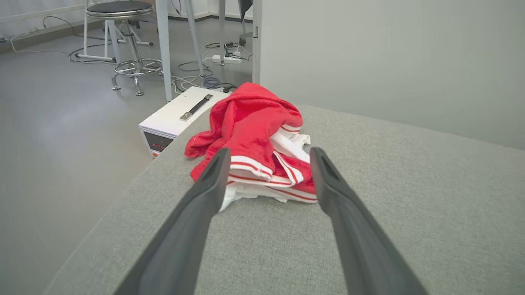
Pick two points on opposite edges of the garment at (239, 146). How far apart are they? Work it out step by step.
True size ≈ 20.1 cm
Opposite edges: (185, 151), (309, 140)
Apparent size = √((309 − 185)² + (151 − 140)²) = 124 px
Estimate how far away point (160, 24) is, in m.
0.87
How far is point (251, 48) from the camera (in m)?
1.86
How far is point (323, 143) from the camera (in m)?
0.34
